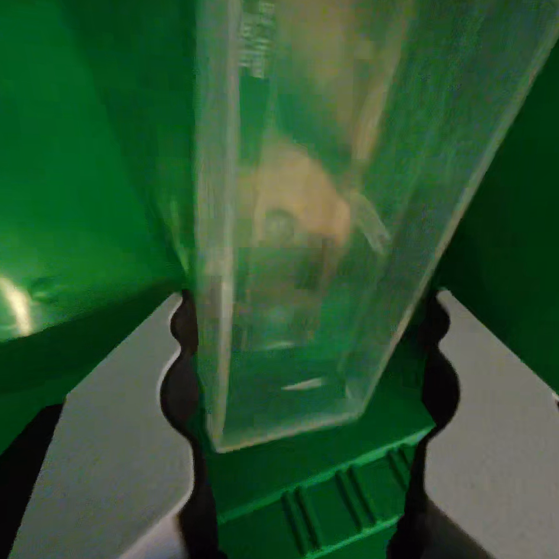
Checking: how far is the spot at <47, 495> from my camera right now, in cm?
7.1
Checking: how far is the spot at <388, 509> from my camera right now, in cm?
17.3
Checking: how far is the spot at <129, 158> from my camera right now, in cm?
12.7
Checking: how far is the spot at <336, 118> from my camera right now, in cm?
12.9
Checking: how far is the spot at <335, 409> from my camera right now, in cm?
16.0
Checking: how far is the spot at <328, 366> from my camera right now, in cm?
16.3
